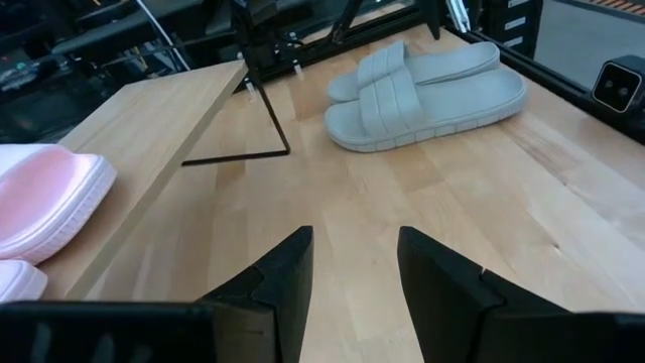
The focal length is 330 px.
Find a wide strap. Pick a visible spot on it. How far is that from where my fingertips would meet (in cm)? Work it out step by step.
Where the fingertips would meet: at (355, 242), depth ≈ 11.0 cm
Wide strap: at (384, 62), depth ≈ 47.6 cm
Ahead = object depth - fingertip depth = 47.6 - 11.0 = 36.6 cm
Right of the fingertips ≈ 7.6 cm
Down from the fingertips ≈ -19.9 cm
Total distance = √(ahead² + right² + down²) = √(36.6² + 7.6² + (-19.9)²) = 42.3 cm
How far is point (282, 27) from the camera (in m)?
0.921
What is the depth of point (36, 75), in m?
1.635
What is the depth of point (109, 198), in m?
0.238
